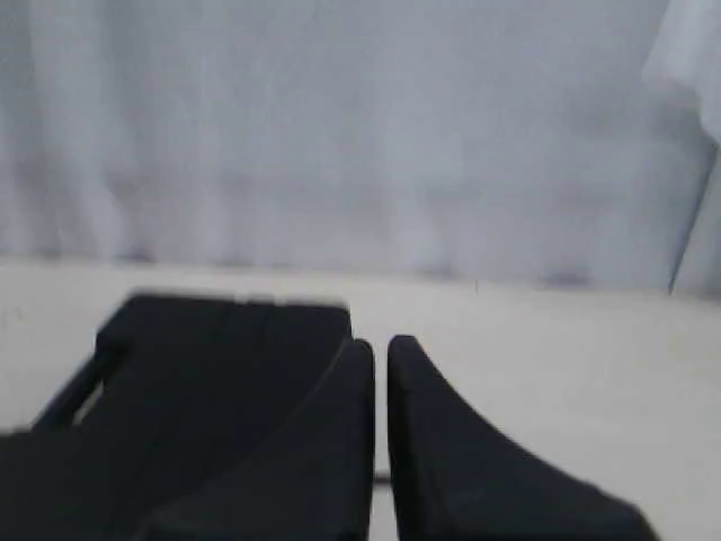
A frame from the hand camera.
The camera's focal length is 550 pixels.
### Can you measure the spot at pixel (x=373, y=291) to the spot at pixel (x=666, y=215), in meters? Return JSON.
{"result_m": 0.372}

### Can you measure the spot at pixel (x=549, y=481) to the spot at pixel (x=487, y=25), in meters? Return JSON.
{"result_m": 0.609}

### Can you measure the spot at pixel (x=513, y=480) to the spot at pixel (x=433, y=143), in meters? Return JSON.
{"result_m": 0.613}

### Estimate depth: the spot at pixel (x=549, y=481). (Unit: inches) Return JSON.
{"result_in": 2.5}

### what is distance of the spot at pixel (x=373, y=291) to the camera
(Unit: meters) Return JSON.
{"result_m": 0.659}

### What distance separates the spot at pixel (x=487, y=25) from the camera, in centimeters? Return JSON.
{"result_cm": 60.1}

